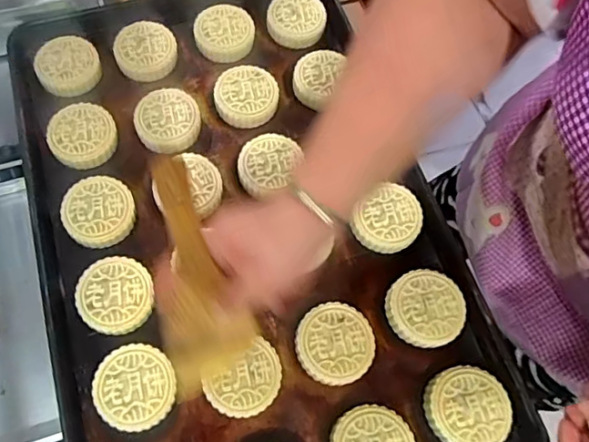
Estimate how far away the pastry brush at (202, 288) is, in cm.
40.8
